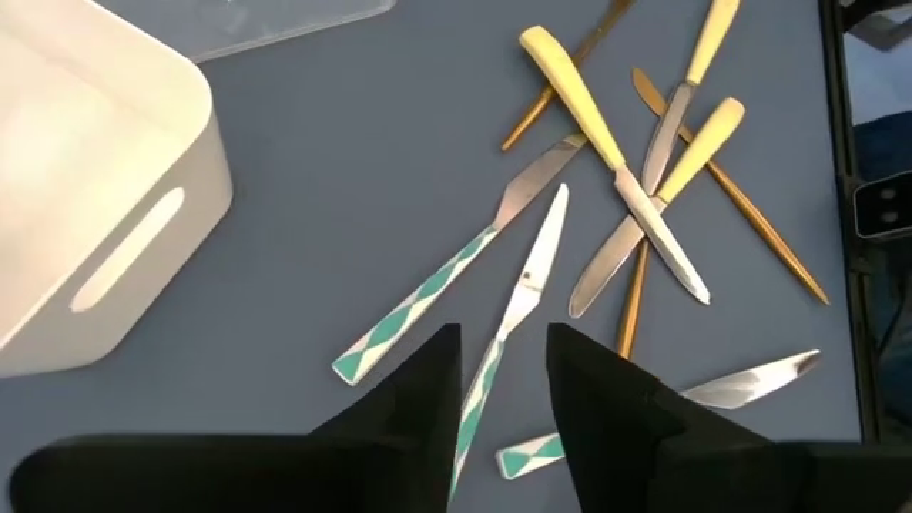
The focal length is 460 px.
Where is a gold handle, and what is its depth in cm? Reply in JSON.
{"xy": [539, 43], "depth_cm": 30.3}
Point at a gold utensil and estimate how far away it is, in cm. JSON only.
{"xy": [596, 34], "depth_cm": 33.8}
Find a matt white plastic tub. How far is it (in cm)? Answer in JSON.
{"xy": [116, 178], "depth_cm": 23.2}
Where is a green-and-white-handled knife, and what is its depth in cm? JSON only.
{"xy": [730, 392], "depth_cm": 28.6}
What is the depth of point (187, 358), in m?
0.222
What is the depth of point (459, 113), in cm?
29.4
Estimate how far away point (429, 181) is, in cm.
27.6
